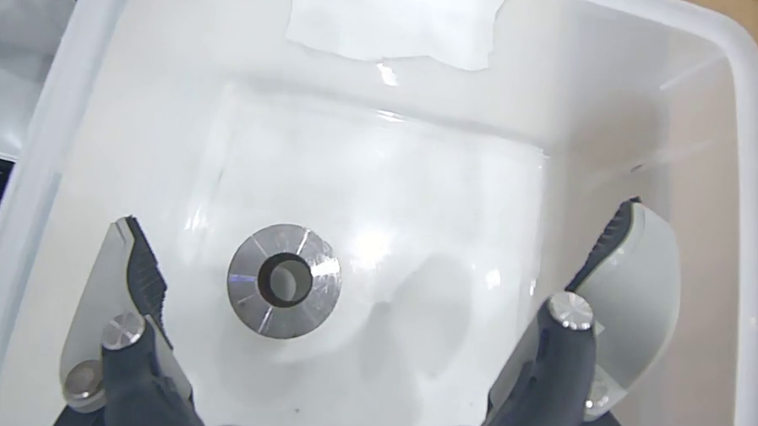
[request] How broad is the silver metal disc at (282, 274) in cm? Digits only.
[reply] 3.8
